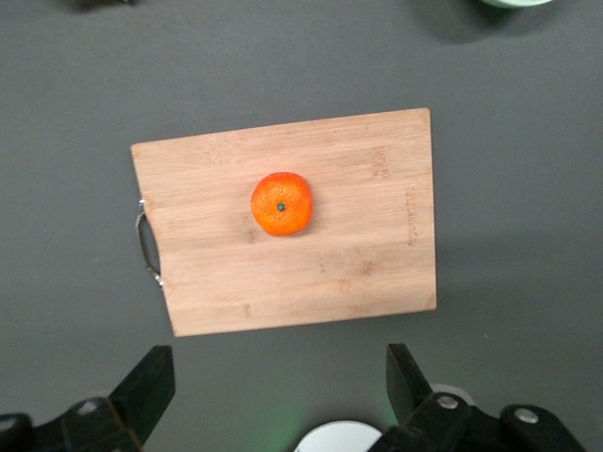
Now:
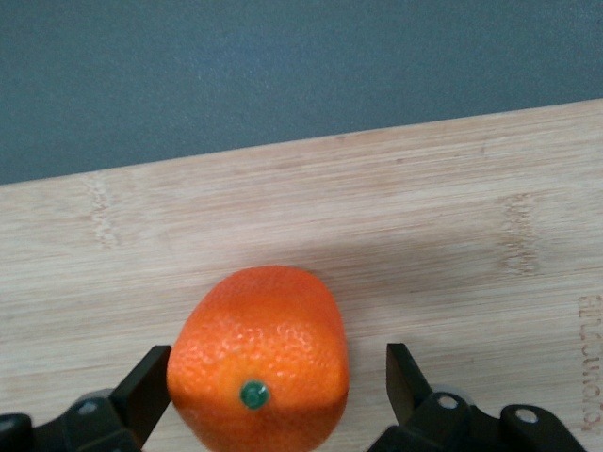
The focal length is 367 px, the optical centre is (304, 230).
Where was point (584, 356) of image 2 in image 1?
[408, 213]
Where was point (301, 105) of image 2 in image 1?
[296, 107]
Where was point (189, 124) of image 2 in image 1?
[249, 114]
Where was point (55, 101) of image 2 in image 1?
[191, 102]
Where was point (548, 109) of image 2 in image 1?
[392, 112]
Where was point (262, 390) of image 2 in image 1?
[283, 205]
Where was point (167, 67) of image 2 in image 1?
[240, 89]
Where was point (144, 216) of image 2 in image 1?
[231, 152]
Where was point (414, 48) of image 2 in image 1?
[342, 85]
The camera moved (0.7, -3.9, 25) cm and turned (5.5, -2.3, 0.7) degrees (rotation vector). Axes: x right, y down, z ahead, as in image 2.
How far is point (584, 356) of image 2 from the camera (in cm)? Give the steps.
Match in image 1: (408, 213)
Lens distortion: small
With the camera's turn undone = (408, 213) rotated by (-5.5, 2.3, -0.7) degrees = (424, 247)
Shift in x = 424 - 584 = -160 px
Pixels from centre = 424 - 304 = 120 px
Depth = (focal length * move right - pixels from centre * move ahead) / shift = (367 * 0.7 - 120 * 25) / (-160) = (256.9 - 3000) / (-160) = -2743.1 / (-160) = 17.1 cm
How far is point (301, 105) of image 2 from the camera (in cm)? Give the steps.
Match in image 1: (296, 107)
Lens distortion: small
With the camera's turn undone = (296, 107) rotated by (-5.5, 2.3, -0.7) degrees = (310, 145)
Shift in y = 145 - 105 = 40 px
Pixels from centre = 145 - 230 = -85 px
Depth = (focal length * move down - pixels from centre * move ahead) / shift = (367 * (-3.9) - (-85) * 25) / 40 = (-1431.3 - (-2125)) / 40 = 693.7 / 40 = 17.3 cm
